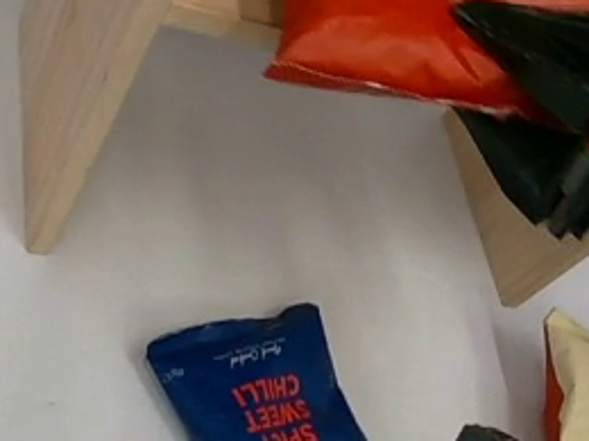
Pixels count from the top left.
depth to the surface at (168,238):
602 millimetres.
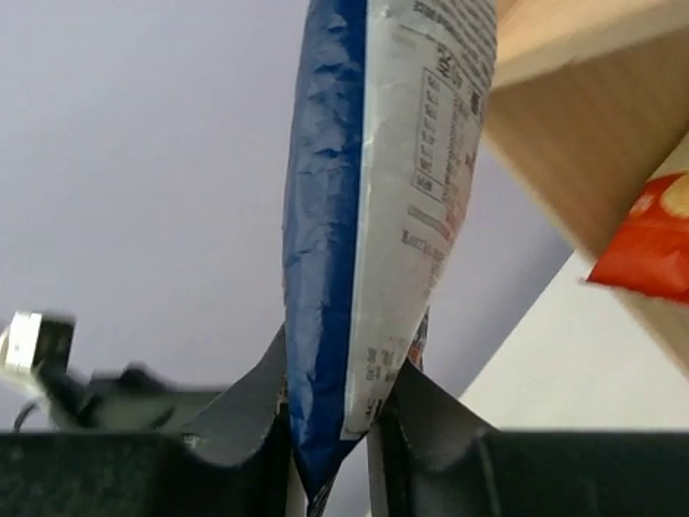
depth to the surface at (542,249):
947 millimetres.
